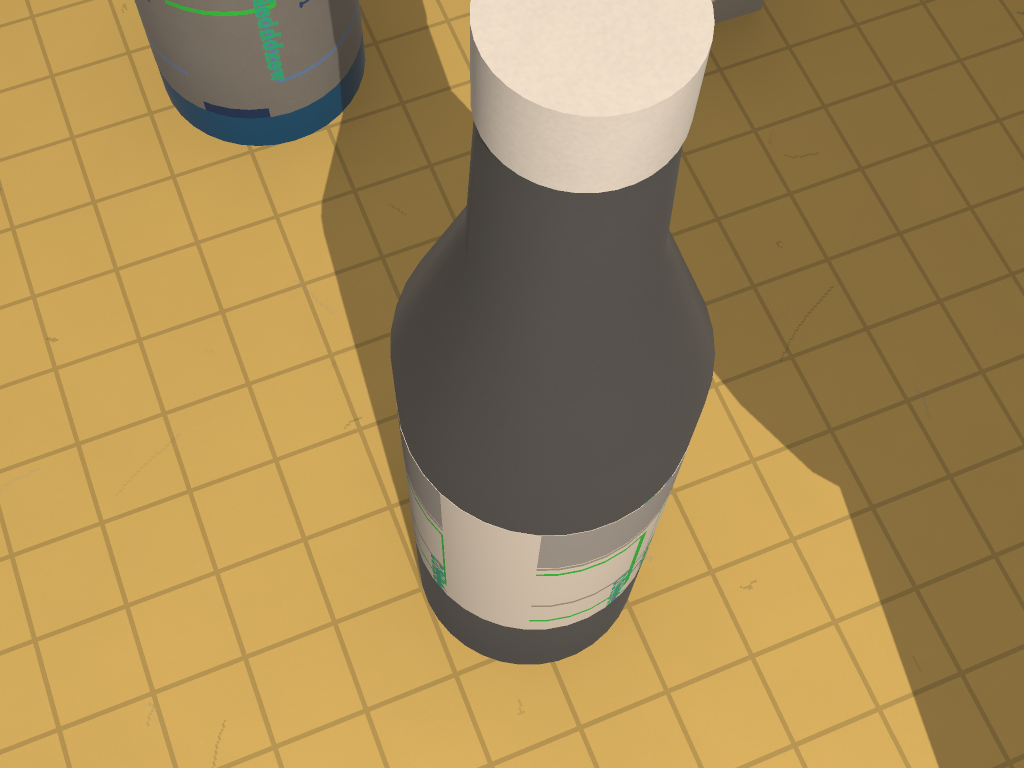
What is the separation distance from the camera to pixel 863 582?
0.378m

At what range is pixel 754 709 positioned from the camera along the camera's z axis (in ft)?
1.190

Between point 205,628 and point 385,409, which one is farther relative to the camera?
point 385,409

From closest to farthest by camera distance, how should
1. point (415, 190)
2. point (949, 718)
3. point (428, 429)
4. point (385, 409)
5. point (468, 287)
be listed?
point (468, 287), point (428, 429), point (949, 718), point (385, 409), point (415, 190)

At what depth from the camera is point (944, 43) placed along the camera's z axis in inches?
17.83

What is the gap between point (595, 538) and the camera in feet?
0.878

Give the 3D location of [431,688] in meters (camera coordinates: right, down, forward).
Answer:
(-0.021, 0.081, 0.363)

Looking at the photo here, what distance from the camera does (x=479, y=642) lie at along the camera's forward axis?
35.5cm

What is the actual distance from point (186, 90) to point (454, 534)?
19.8 centimetres

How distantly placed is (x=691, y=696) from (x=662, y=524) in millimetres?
48

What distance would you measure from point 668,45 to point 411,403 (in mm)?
97

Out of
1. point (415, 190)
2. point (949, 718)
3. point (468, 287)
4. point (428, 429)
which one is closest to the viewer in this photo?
point (468, 287)

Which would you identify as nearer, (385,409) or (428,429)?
(428,429)

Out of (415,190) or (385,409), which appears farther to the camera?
(415,190)

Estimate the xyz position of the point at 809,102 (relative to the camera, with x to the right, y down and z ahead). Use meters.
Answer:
(0.096, -0.091, 0.442)

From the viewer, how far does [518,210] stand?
18.6 centimetres

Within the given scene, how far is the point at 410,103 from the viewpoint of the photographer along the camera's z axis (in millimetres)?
438

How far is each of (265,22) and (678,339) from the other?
0.657 ft

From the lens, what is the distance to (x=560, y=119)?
0.532 feet

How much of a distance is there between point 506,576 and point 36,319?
19.0cm

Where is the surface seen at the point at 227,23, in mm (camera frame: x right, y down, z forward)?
(-78, -99, 375)

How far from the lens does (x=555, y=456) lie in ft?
0.761

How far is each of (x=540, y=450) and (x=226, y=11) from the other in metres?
0.197
